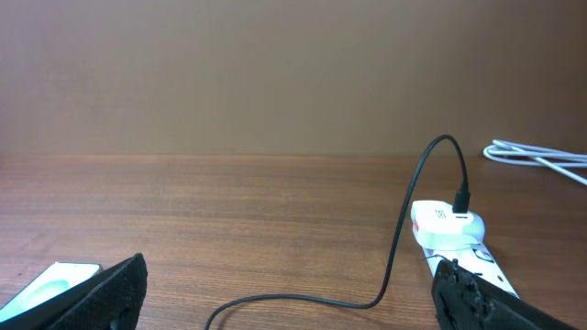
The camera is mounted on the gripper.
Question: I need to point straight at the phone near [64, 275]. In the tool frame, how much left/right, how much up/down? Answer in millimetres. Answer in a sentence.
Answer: The sideways and vertical offset from the gripper's axis to the phone near [64, 275] is 271 millimetres to the left and 195 millimetres down.

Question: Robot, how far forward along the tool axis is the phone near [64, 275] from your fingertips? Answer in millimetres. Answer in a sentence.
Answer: Measured along the approach axis, the fingertips are short of the phone near [64, 275] by 191 millimetres.

